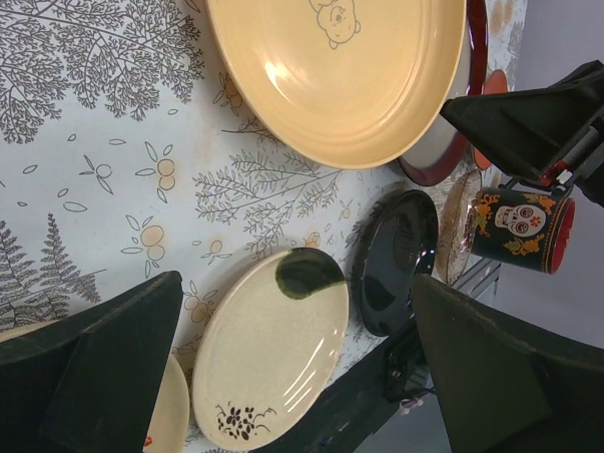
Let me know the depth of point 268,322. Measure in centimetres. Around 28.3 centimetres.
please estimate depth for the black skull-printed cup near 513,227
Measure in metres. Around 0.509 metres.
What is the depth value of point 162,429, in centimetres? Around 22.4 centimetres.
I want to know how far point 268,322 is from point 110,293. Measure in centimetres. Around 11.9 centimetres.
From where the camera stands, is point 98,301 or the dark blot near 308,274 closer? Point 98,301.
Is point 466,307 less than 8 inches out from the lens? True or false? True.
